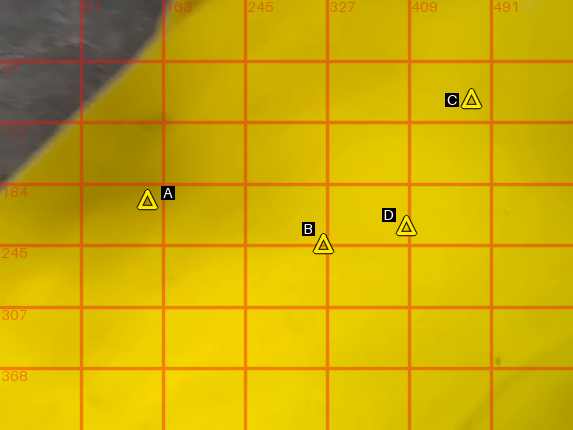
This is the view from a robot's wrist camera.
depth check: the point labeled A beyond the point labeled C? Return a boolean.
false
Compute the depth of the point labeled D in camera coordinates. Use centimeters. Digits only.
19.5
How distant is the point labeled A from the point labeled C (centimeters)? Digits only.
11.9
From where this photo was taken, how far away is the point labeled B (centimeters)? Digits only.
18.6
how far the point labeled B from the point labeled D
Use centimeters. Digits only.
3.0
